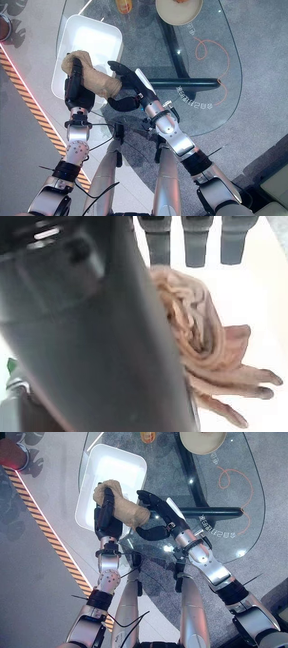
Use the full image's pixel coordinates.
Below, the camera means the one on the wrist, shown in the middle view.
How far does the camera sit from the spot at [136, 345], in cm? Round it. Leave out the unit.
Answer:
7
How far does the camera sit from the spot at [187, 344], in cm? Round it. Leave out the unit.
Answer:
12
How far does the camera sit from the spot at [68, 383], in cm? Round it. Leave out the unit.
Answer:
7
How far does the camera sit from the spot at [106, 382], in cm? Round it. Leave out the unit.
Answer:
7
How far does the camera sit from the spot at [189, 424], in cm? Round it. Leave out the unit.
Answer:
10
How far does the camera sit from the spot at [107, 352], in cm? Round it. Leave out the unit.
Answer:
7
